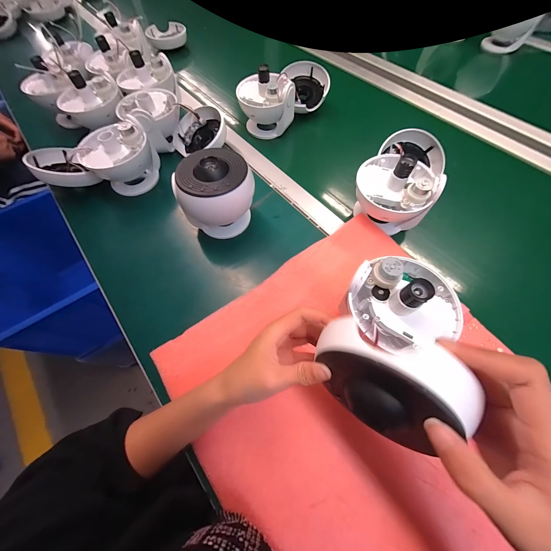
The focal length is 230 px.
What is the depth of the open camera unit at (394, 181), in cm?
40.2
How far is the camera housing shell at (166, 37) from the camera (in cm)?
73.2
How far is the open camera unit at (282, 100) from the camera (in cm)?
52.6
